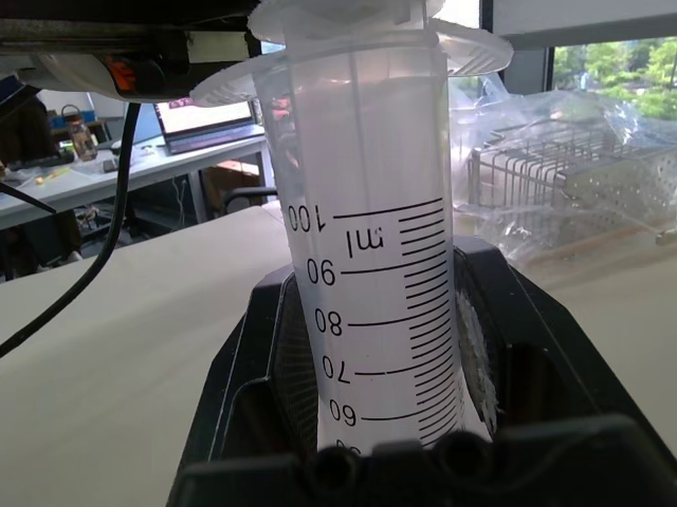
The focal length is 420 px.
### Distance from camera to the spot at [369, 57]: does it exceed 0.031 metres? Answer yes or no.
yes

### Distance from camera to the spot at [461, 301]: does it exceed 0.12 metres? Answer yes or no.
no

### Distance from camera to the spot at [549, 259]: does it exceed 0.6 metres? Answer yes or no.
no

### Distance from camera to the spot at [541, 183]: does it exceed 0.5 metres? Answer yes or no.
no

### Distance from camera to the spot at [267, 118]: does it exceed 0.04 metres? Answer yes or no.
yes

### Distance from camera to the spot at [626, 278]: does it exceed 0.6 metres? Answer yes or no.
no

